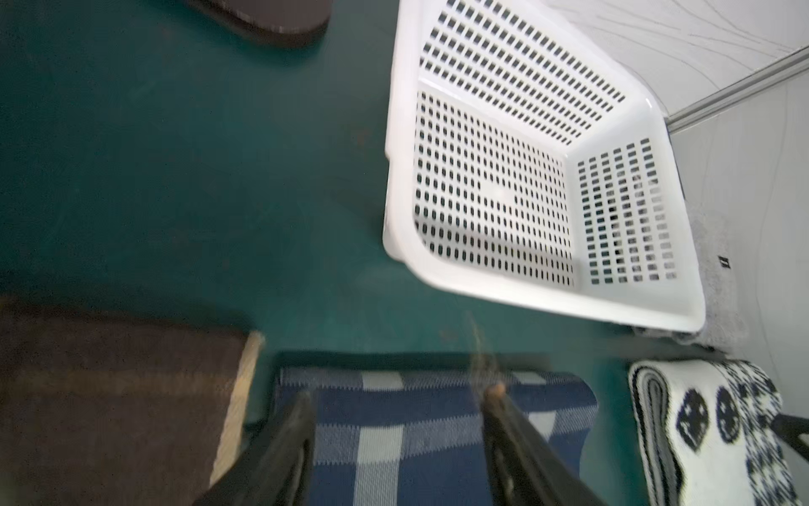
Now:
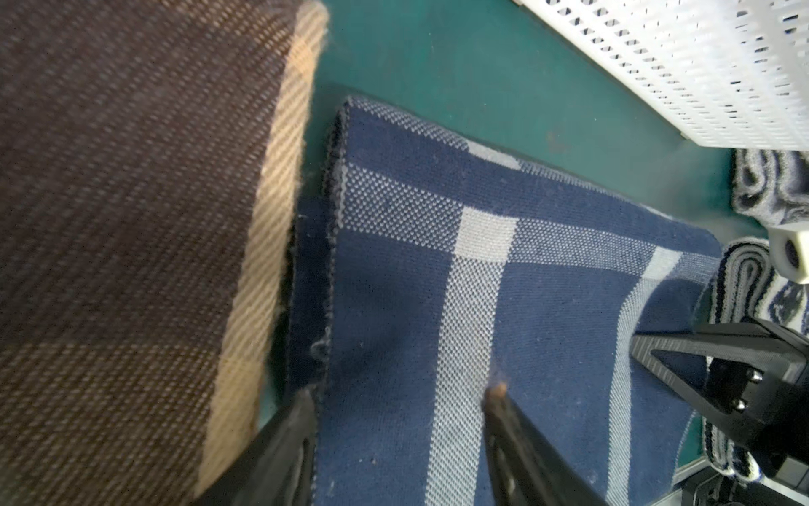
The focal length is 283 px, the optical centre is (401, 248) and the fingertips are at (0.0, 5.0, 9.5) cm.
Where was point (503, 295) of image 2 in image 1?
[401, 484]
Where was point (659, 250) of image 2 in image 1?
[533, 415]
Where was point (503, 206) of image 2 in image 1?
[391, 419]
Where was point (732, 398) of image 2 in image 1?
out of view
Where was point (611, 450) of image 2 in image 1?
out of view
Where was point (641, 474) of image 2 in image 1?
out of view
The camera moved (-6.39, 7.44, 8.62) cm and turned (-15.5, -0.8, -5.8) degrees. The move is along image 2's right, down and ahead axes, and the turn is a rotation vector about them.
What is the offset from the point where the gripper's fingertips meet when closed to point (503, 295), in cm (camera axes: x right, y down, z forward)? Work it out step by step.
Match in image 1: (401, 484)
Lens distortion: small
Corrected for the turn = (401, 484) rotated by (15.5, 0.8, 5.8) degrees = (388, 375)
Shift in x = 388 − 503 = -115 px
Pixels from centre = 388 − 401 = -13 px
Depth = (focal length × move right − pixels from centre × move ahead) / shift = (283 × (-6.39) − (-13) × 8.62) / (-115) = (-1808.37 − (-112.06)) / (-115) = -1696.31 / (-115) = 14.8 cm
Right of the camera ≈ 5.3 cm
Down from the camera ≈ 2.3 cm
From the fingertips = (right, down, depth) − fingertips = (5.3, 2.3, 14.8) − (0.0, 5.0, 9.5) = (5.3, -2.7, 5.3) cm
Between the fingers? no
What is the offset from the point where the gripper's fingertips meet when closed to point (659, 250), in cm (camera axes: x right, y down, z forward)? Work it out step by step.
Match in image 1: (533, 415)
Lens distortion: small
Corrected for the turn = (533, 415) rotated by (15.5, 0.8, 5.8) degrees = (510, 336)
Shift in x = 510 − 659 = -149 px
Pixels from centre = 510 − 401 = 109 px
Depth = (focal length × move right − pixels from centre × move ahead) / shift = (283 × (-6.39) − 109 × 8.62) / (-149) = (-1808.37 − 939.58) / (-149) = -2747.95 / (-149) = 18.4 cm
Right of the camera = (x − centre x) × depth / focal length = (659 − 401) × 18.4 / 283 = 16.8 cm
Down from the camera = (y − centre y) × depth / focal length = (250 − 248) × 18.4 / 283 = 0.1 cm
From the fingertips = (right, down, depth) − fingertips = (16.8, 0.1, 18.4) − (0.0, 5.0, 9.5) = (16.8, -4.9, 8.9) cm
Between the fingers? no
